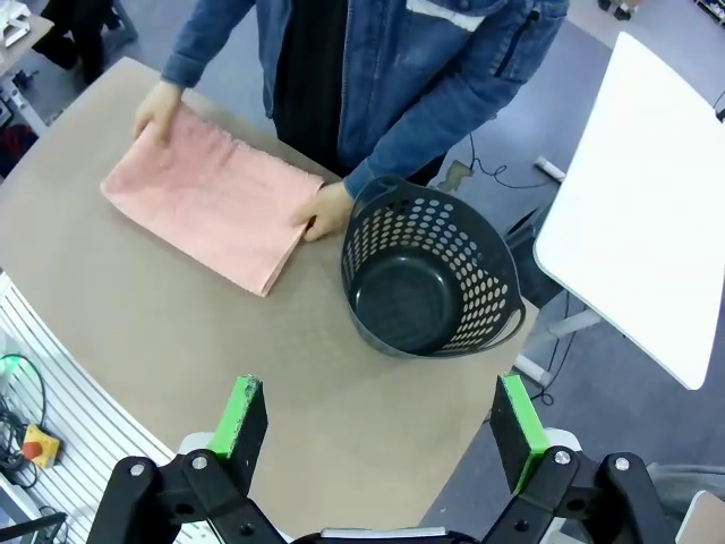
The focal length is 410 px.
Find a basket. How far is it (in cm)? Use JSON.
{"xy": [431, 273], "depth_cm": 74.7}
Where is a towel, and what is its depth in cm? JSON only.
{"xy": [210, 198], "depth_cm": 73.3}
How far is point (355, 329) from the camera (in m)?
0.710
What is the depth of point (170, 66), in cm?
60.6
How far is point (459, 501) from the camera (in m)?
1.450
